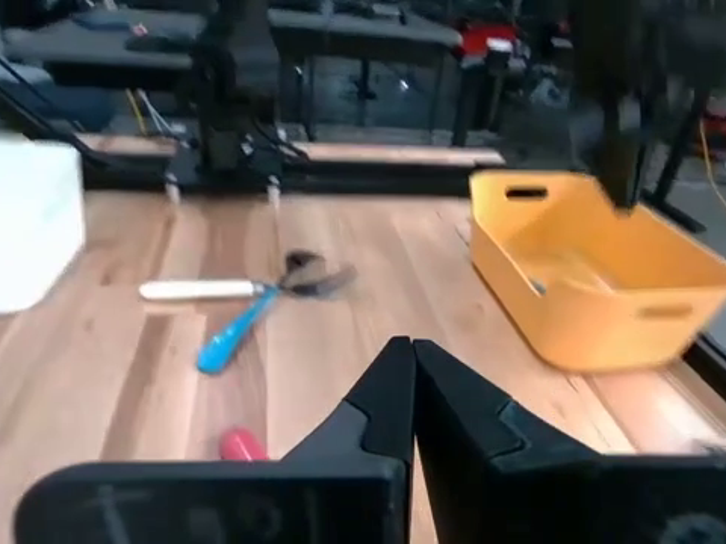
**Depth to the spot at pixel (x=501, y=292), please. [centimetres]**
Roughly 41.1 cm.

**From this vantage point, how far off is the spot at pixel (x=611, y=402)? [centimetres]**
Roughly 33.2 cm.

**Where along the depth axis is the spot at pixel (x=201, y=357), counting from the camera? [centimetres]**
Roughly 32.9 cm.

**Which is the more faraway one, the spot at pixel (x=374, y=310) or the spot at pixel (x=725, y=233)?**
The spot at pixel (x=725, y=233).

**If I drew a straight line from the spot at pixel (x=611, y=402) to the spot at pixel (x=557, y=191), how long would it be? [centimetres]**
Roughly 23.1 cm.

